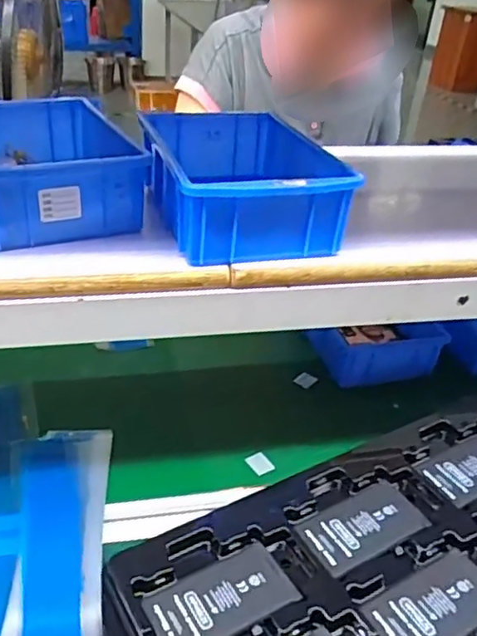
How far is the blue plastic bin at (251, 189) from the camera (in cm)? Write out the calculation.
Edges: (152, 181), (365, 181)
Actual size ≈ 18.0 cm
Size in pixels = 365 - 152 = 213 px
Focal length ≈ 600 px
Depth = focal length * actual size / size in pixels = 600 * 18.0 / 213 = 50.7 cm
